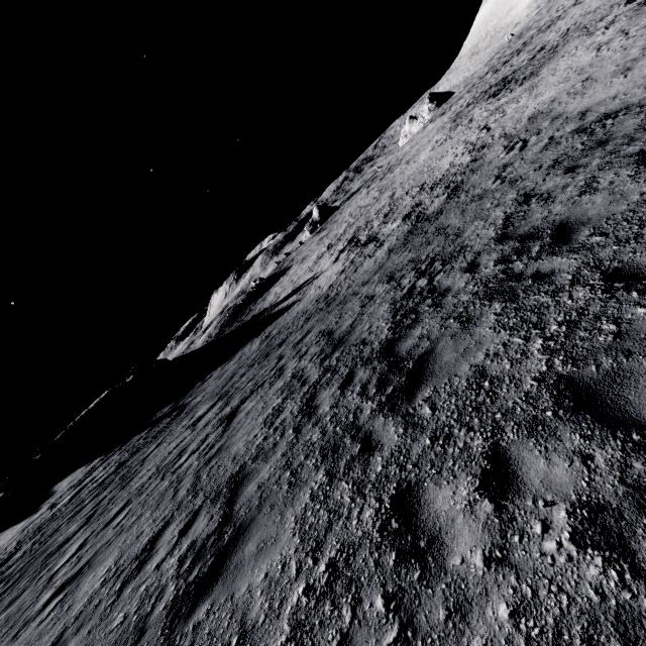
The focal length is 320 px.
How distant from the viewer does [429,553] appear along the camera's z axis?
9.66 ft

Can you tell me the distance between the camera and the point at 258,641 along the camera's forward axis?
3299mm

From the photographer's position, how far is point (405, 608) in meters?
2.70

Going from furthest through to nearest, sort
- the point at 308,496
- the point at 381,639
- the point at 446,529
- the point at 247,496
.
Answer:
the point at 247,496 → the point at 308,496 → the point at 446,529 → the point at 381,639

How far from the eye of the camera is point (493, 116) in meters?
24.0

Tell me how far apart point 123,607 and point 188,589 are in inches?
67.9

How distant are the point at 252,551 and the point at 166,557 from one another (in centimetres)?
248

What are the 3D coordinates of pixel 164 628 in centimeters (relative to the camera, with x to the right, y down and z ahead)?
(-213, 409, 433)

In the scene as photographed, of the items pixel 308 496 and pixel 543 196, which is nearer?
pixel 308 496

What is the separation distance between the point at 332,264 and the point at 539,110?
50.9 ft

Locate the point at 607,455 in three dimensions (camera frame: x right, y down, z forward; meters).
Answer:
(2.36, 1.10, 2.68)

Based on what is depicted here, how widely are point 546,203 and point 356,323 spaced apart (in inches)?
227

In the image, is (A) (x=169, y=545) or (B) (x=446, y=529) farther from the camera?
(A) (x=169, y=545)

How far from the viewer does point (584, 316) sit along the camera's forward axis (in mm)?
4148

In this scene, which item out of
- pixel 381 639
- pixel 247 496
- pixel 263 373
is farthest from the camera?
pixel 263 373

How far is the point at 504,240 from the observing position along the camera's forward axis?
7.84 metres

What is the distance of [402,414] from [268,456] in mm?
3078

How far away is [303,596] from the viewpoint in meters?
3.40

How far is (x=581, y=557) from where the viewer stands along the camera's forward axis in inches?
89.1

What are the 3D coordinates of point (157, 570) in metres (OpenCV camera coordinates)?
(-2.86, 4.29, 5.59)

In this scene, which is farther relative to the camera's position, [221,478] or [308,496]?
[221,478]

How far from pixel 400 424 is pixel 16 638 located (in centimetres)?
960

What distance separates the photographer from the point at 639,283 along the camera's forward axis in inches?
158
